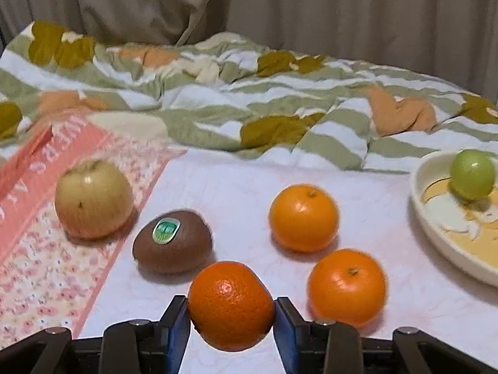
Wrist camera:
Can the hand, opened 0.5 inches, get around the orange at <230, 305>?

no

Compute the norm of the vector from the cream oval ceramic dish at <434, 168> to the striped quilt at <227, 92>. Roughly is fine. Answer in a sentence.

Between the cream oval ceramic dish at <434, 168> and the striped quilt at <227, 92>, the distance is 29 inches.

Depth comparison between the striped quilt and the cream oval ceramic dish: which is farther? Answer in a sentence.

Of the striped quilt and the cream oval ceramic dish, the one farther from the camera is the striped quilt.

the depth at the orange at <230, 305>? Roughly is fine. Answer in a sentence.

The orange at <230, 305> sits 5 inches from the camera.

